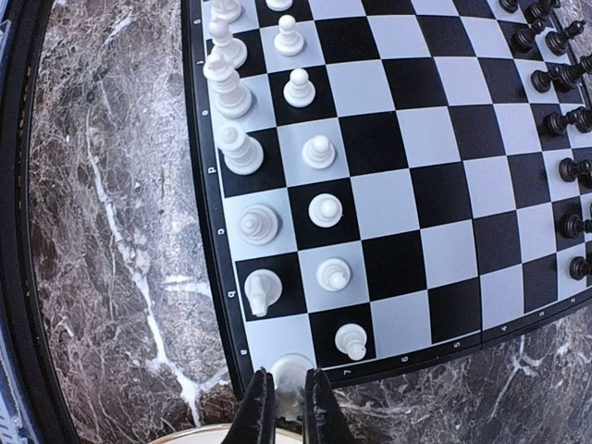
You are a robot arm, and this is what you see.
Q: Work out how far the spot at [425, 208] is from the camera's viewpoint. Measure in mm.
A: 152
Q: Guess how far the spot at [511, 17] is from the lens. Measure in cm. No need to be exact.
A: 15
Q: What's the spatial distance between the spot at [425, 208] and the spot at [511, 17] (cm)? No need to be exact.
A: 16
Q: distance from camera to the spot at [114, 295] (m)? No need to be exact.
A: 0.17
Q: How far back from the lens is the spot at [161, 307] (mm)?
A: 173
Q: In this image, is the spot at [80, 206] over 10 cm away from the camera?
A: Yes.
